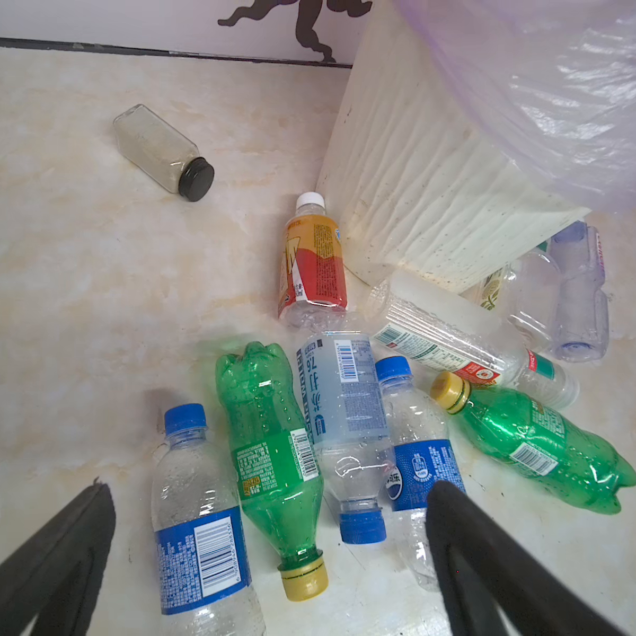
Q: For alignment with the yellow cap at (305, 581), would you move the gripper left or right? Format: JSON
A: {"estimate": "right"}
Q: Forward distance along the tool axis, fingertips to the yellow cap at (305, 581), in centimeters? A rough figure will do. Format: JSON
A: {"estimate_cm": 6}
